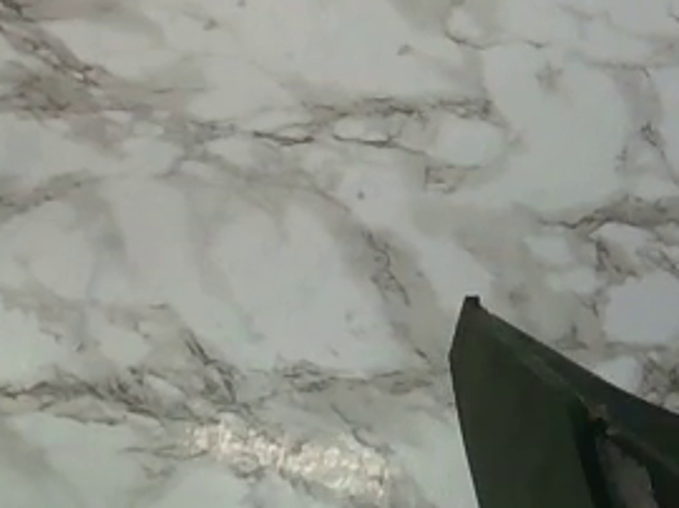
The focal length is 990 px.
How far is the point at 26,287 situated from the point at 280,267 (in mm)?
124

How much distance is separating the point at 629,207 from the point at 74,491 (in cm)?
31.2

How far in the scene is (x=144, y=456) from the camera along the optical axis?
17.89 inches

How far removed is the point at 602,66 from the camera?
0.55 metres

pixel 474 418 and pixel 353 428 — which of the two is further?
pixel 353 428

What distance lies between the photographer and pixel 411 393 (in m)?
0.48

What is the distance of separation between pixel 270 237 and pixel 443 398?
0.11 m

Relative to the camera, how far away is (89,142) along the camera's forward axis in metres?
0.48

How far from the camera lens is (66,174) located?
1.566 ft

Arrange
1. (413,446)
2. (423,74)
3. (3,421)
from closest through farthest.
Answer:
(3,421) → (413,446) → (423,74)

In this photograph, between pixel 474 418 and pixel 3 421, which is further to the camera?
pixel 3 421

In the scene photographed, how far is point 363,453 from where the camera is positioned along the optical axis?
18.66 inches

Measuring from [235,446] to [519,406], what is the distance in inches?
13.96

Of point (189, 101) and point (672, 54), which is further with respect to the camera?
point (672, 54)

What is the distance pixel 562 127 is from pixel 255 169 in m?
0.16

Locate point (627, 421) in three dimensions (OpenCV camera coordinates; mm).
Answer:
(29, 17, 104)

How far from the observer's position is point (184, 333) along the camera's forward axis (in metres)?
0.47

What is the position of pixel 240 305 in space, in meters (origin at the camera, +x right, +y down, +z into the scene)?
(-0.049, 0.025, 0.479)

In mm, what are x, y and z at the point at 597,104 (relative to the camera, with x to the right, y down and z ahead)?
(135, -80, 540)

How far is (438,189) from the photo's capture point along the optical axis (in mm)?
512

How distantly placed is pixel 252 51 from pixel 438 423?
20.9cm

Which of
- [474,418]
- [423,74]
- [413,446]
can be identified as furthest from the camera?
[423,74]

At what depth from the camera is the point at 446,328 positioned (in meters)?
0.50
